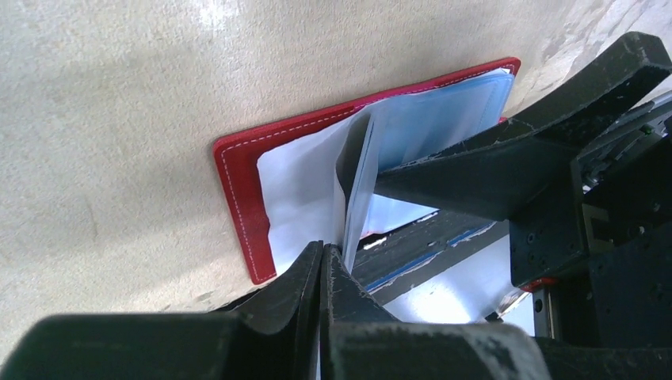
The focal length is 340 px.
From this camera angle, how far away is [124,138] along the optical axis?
0.345ft

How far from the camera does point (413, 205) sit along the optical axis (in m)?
0.223

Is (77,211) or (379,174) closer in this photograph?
(77,211)

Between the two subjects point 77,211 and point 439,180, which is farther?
point 439,180

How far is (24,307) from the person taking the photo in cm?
12.9

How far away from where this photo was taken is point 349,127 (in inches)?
5.81

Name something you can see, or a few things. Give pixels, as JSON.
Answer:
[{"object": "clear sleeve", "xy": [358, 182]}]

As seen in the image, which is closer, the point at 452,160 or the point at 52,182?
the point at 52,182

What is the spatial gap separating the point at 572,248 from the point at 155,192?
0.527ft

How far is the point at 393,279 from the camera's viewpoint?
0.944 ft

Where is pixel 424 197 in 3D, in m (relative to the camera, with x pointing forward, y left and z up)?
(0.174, -0.042, -0.002)

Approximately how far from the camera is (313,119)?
13.5cm

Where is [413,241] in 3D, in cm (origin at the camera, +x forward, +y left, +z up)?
(26.4, -5.6, -3.7)

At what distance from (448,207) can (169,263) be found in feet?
0.452

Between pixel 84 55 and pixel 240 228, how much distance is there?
0.090 m

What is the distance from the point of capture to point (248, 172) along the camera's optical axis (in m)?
0.137

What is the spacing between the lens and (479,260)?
0.379m

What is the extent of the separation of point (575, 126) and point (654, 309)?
0.066m
